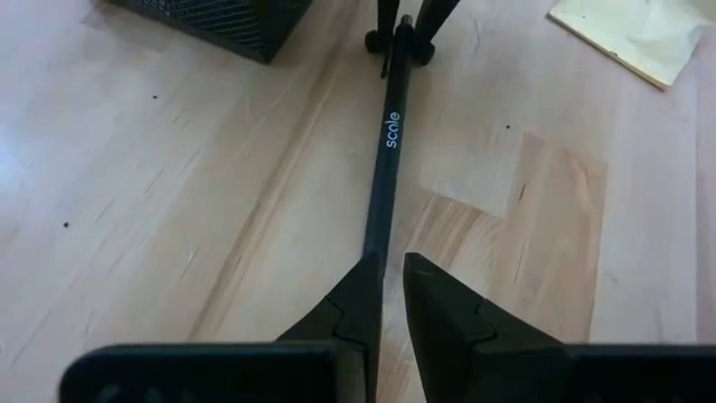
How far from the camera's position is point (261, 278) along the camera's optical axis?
0.14m

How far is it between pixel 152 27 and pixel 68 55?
38 mm

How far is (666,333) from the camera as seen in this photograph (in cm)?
14.7

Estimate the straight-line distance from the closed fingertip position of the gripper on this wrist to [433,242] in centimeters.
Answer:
4.5

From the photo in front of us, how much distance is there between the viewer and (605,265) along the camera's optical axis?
15.5 cm

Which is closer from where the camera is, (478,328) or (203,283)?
(478,328)

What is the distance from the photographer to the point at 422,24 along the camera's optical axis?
0.17 metres

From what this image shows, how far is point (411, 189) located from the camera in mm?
158

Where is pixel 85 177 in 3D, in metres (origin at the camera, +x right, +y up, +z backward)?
(-0.109, 0.011, -0.142)

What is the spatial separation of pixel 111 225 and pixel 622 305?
0.21 meters

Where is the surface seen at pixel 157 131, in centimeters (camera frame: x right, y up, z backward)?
(-8.7, 3.1, -15.3)

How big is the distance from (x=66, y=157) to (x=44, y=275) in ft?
0.16

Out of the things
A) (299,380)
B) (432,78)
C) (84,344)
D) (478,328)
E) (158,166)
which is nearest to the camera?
(299,380)

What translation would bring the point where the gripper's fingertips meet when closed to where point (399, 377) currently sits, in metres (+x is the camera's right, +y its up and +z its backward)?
(0.004, -0.043, -0.019)

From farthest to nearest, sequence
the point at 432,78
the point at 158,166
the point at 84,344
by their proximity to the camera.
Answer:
the point at 432,78 → the point at 158,166 → the point at 84,344

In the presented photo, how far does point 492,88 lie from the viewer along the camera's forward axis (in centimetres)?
18.5

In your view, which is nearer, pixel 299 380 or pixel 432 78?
pixel 299 380

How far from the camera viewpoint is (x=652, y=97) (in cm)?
19.5

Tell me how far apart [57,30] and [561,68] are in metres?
0.25

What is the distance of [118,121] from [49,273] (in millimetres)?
66

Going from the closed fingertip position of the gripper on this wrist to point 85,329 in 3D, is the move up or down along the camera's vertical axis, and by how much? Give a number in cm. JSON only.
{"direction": "down", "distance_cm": 2.4}

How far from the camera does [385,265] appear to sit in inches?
5.51

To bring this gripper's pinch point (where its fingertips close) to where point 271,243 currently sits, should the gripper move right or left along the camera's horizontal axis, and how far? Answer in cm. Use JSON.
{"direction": "left", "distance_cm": 4.5}

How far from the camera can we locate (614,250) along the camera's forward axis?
0.16 m

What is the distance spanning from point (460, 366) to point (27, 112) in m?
0.19

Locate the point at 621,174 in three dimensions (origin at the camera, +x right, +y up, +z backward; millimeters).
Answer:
(126, 15, -174)

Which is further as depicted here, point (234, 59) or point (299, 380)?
point (234, 59)
